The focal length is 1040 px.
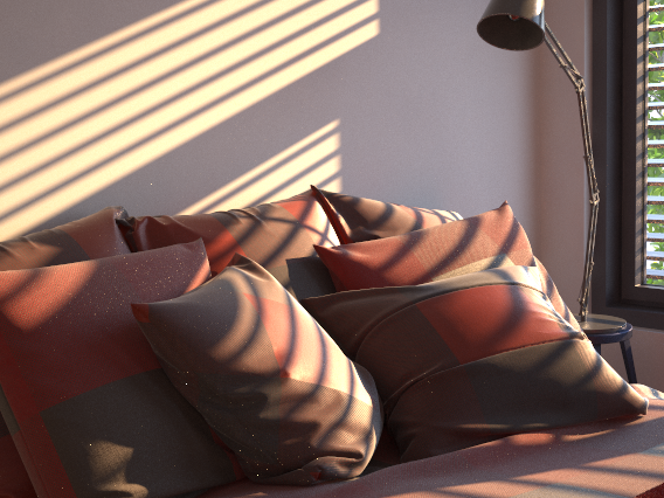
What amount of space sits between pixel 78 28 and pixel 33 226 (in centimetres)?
53

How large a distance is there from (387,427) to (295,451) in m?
0.42

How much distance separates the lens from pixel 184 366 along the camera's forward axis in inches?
79.5

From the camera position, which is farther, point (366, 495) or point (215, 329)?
point (215, 329)

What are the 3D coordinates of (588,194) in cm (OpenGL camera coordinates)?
(96, 20, -398)

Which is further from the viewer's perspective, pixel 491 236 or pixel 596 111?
pixel 596 111

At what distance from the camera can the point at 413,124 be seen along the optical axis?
140 inches

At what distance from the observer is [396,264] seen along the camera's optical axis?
2.74 meters

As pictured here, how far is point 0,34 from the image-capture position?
98.7 inches

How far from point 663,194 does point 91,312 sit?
255 centimetres

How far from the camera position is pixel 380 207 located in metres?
3.09

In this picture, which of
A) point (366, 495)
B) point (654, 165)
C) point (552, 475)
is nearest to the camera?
point (366, 495)

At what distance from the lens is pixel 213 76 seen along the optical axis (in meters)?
2.97

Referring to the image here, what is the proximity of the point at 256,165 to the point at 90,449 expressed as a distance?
1.37 m

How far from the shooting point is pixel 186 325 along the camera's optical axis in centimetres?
202

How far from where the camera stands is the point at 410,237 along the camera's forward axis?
2.84 metres

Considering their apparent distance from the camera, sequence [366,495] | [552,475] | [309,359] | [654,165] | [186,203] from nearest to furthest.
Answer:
[366,495] < [552,475] < [309,359] < [186,203] < [654,165]

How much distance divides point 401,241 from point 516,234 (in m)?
0.39

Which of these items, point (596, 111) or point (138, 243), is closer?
point (138, 243)

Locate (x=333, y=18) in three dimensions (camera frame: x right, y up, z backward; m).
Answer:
(0.00, 0.72, -3.28)

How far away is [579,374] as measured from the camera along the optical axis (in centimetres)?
234

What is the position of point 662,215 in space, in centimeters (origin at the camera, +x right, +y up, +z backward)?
(122, 12, -394)

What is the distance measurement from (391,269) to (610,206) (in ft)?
5.07
